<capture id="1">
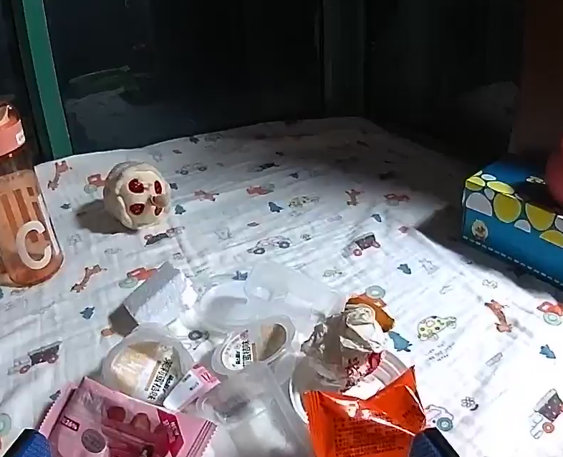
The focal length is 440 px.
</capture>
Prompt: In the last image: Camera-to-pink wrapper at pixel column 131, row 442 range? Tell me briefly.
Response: 257 millimetres or so.

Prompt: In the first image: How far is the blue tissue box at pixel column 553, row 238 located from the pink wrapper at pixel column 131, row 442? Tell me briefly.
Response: approx 451 millimetres

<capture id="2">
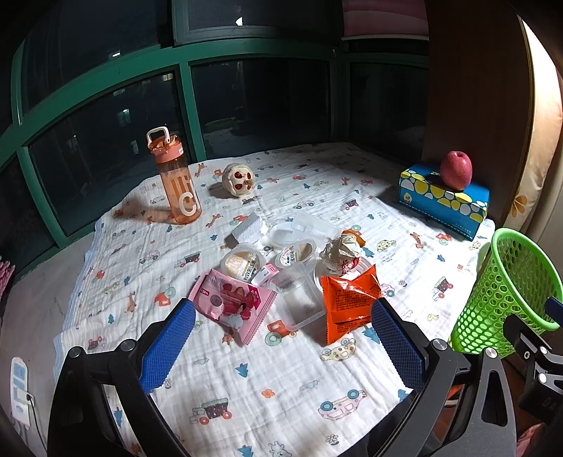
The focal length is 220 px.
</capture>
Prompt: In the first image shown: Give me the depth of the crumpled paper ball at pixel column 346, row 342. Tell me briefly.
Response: Roughly 294 millimetres from the viewpoint.

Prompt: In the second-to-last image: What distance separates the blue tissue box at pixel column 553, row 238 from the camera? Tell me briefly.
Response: Looks like 416 millimetres.

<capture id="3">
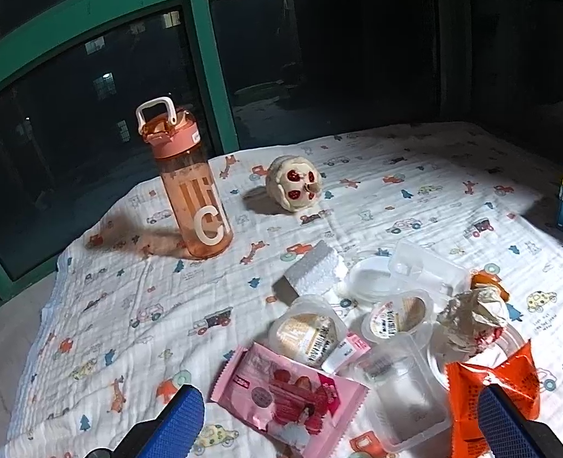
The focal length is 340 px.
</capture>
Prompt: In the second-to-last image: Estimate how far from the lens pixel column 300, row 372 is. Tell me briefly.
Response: I'd say 221 millimetres.

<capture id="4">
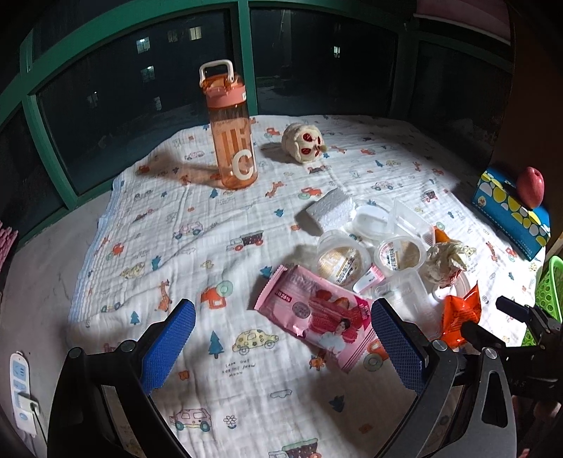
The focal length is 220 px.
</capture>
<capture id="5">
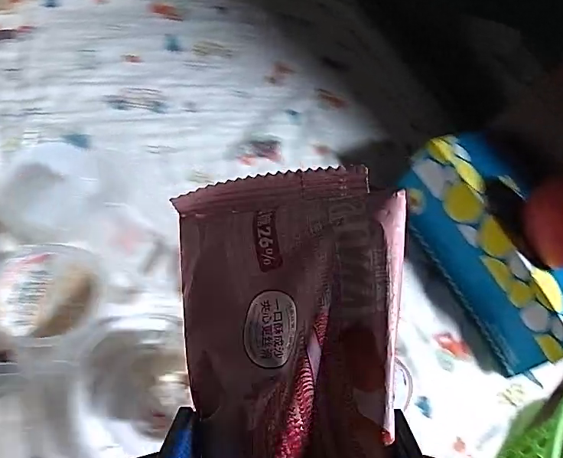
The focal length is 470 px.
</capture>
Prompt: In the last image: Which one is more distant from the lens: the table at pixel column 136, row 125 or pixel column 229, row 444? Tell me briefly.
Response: The table at pixel column 136, row 125 lies farther out.

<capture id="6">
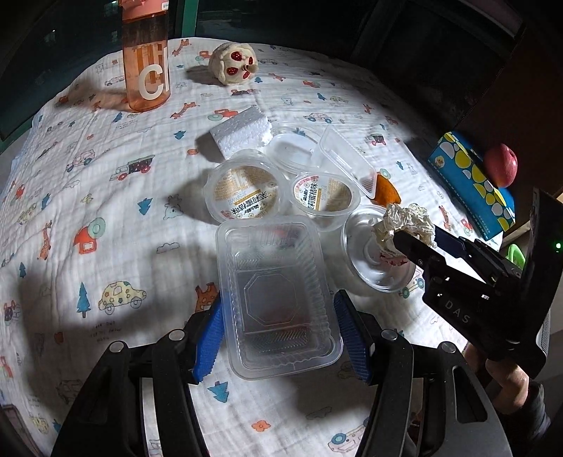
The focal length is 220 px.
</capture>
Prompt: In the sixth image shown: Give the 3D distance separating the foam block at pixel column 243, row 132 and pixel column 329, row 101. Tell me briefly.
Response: About 261 millimetres apart.

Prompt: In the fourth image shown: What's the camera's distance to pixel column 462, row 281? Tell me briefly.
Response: Approximately 225 millimetres.

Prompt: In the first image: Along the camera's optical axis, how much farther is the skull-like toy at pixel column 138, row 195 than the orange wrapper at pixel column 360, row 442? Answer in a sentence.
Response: The skull-like toy at pixel column 138, row 195 is 283 millimetres farther back.

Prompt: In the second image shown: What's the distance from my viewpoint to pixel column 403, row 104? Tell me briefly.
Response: 576 millimetres, roughly.

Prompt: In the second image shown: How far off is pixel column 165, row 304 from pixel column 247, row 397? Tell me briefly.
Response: I get 202 millimetres.

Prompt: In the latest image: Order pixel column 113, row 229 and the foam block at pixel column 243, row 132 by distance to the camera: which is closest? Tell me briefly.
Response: pixel column 113, row 229

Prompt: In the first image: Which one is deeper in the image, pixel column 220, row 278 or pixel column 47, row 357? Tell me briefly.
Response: It's pixel column 220, row 278.

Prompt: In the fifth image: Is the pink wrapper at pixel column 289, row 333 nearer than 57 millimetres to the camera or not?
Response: no

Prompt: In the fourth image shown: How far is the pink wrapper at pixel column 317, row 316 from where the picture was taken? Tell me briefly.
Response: About 217 millimetres.

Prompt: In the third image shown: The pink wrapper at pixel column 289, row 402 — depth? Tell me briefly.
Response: Around 246 millimetres.

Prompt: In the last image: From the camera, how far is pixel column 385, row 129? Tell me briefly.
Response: Pixel column 385, row 129 sits about 363 millimetres away.

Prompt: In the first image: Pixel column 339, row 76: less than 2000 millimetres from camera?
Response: yes

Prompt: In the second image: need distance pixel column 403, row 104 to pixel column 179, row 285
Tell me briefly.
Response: It comes to 870 millimetres.

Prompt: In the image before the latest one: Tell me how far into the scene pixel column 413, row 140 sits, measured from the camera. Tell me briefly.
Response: Estimated at 551 millimetres.

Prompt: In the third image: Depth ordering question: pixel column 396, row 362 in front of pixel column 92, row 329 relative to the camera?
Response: yes

